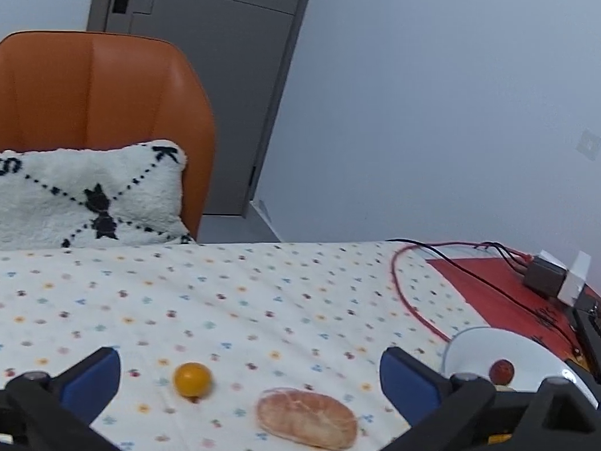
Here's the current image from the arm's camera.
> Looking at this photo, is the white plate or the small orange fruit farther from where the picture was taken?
The white plate
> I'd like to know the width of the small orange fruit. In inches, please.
1.0 in
